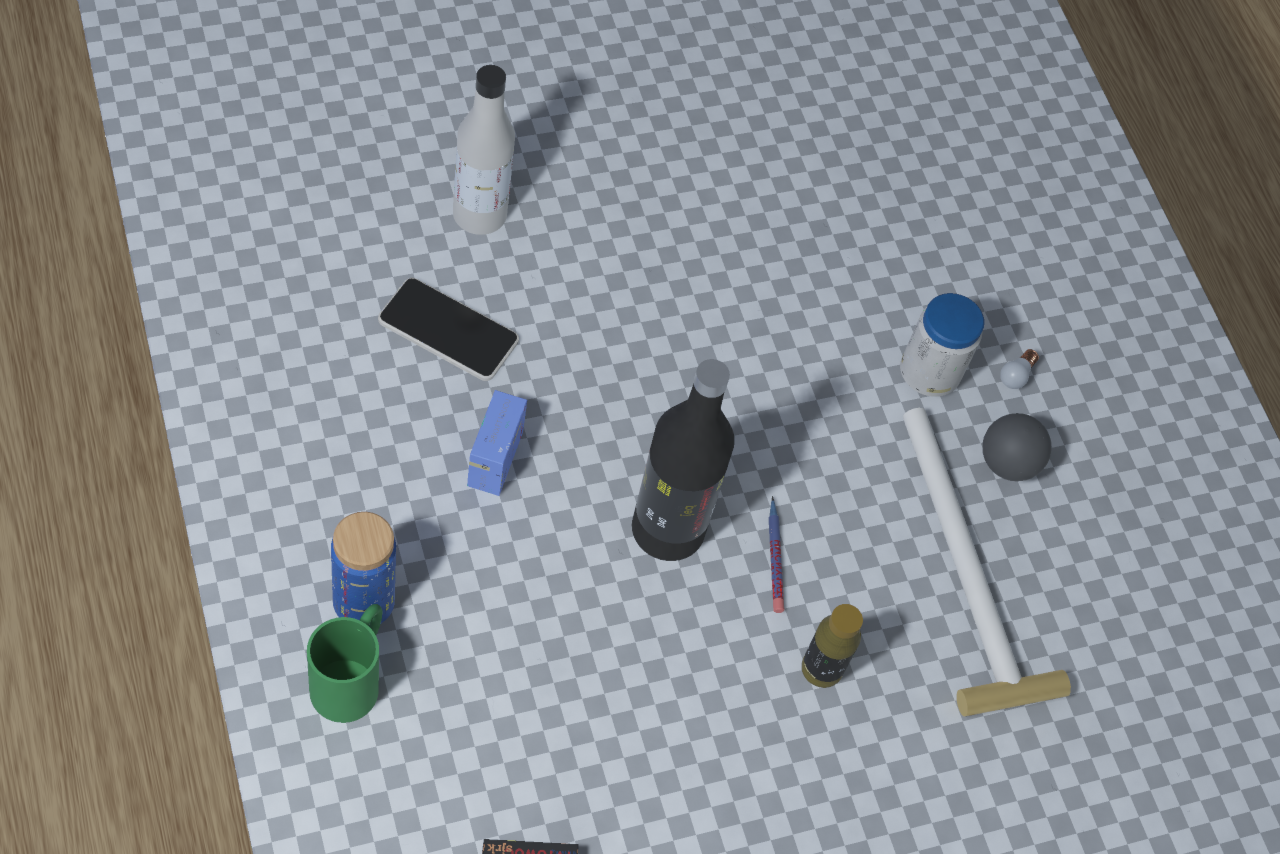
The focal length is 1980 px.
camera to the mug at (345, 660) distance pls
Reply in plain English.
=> The camera is 1.90 m from the mug at (345, 660).
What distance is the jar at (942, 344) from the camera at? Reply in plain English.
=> Looks like 2.05 m.
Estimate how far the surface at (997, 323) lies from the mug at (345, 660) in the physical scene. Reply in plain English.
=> Approximately 0.81 m.
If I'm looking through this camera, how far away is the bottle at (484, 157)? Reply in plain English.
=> Somewhere near 2.05 m.
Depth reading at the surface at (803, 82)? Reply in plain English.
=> I'd say 2.33 m.
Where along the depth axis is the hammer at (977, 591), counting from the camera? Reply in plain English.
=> Depth: 1.99 m.
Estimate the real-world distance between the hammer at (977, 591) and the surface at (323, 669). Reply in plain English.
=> approx 0.65 m
